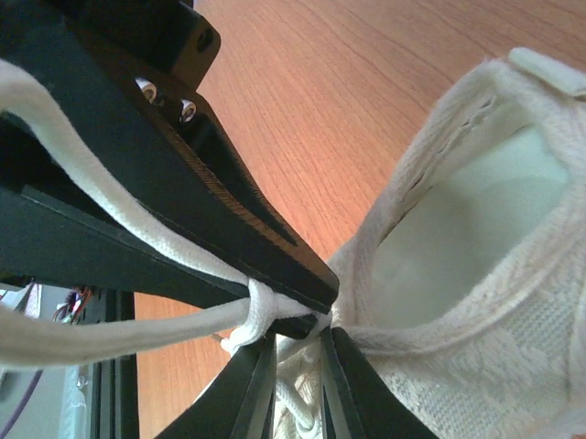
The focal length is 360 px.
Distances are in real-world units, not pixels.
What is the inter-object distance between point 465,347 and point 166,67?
0.107 metres

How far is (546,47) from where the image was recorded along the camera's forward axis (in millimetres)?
148

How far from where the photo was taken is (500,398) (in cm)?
7.3

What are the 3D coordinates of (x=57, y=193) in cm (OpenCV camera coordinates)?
(-4.5, -0.5, 6.8)

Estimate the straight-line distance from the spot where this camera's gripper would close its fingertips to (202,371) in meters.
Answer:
0.172

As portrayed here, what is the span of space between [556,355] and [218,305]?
0.067m

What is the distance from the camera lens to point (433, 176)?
4.06 inches

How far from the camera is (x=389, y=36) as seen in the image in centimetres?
21.4

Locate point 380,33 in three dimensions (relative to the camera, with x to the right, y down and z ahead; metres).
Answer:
(0.054, -0.115, 0.221)

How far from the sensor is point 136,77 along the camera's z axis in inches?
2.83

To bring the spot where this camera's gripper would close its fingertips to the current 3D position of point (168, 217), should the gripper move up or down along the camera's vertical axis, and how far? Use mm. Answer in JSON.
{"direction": "up", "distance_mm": 34}

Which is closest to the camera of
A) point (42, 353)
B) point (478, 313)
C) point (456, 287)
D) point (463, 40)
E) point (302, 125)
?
point (42, 353)

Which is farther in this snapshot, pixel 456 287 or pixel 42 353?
pixel 456 287

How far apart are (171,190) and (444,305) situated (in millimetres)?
83

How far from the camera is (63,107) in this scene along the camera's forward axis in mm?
61

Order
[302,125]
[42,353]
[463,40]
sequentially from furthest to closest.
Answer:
[302,125], [463,40], [42,353]

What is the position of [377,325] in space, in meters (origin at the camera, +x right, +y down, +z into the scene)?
(0.025, 0.032, 0.106)

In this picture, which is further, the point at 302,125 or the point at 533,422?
the point at 302,125

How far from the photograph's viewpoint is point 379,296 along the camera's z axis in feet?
0.357

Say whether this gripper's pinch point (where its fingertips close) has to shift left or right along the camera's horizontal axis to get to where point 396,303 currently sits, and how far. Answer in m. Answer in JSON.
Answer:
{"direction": "right", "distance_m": 0.030}

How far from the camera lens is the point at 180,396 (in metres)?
0.248

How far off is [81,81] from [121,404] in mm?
321

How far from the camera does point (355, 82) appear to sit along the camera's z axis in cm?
22.3

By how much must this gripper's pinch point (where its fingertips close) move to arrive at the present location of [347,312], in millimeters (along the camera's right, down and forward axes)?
(15, -6, 12)

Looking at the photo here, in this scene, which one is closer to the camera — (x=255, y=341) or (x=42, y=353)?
(x=42, y=353)

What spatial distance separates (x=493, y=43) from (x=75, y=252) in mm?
188

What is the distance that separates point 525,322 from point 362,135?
0.501ft
